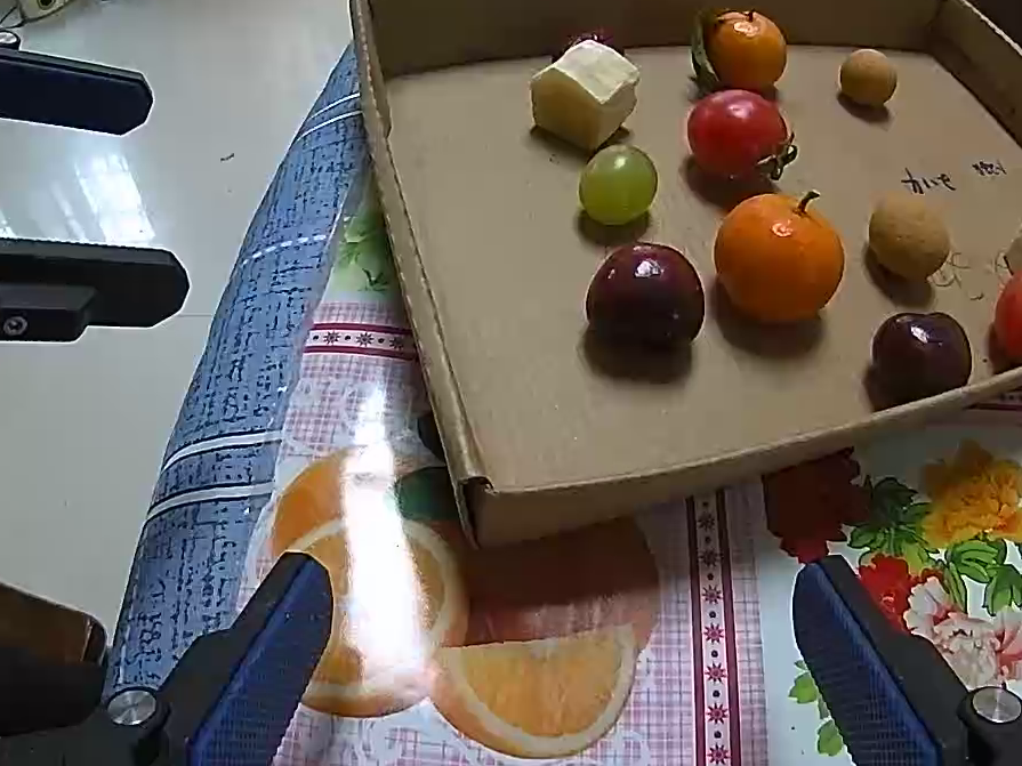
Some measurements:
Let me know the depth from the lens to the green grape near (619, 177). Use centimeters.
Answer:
20.0 cm
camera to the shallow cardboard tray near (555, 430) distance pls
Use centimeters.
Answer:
17.2 cm
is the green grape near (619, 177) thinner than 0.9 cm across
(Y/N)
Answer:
N
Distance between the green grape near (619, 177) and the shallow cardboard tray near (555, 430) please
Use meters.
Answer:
0.079 m
